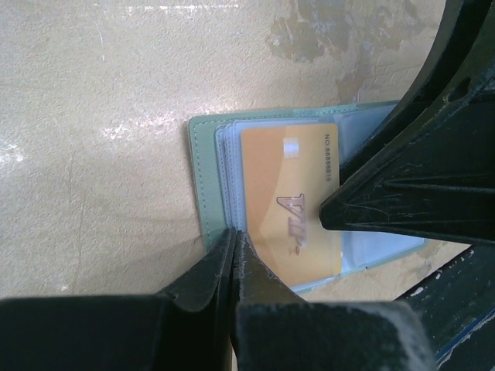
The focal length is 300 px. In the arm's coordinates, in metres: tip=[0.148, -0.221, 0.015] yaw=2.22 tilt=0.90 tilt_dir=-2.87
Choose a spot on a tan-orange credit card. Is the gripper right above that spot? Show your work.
Tan-orange credit card: pixel (289, 161)
Spot straight below the gripper: (230, 235)
Offset right in the image ≈ 0.025 m
Offset up in the image ≈ 0.038 m
Image right, in the arm's axes = (cos(yaw), sin(yaw)) = (cos(2.22), sin(2.22)) = (-0.605, 0.797)
Image up, in the arm's axes = (-sin(yaw), cos(yaw)) = (-0.797, -0.605)
Move = offset right × image right + offset up × image up = 0.025 × (-0.605, 0.797) + 0.038 × (-0.797, -0.605) = (-0.045, -0.003) m
Target = tip + move = (0.148, -0.221) + (-0.045, -0.003) = (0.103, -0.224) m
Length of the move = √((-0.045)² + (-0.003)²) = 0.045 m
Lined up (within 0.02 m)? 0.045 ≥ 0.02, so no
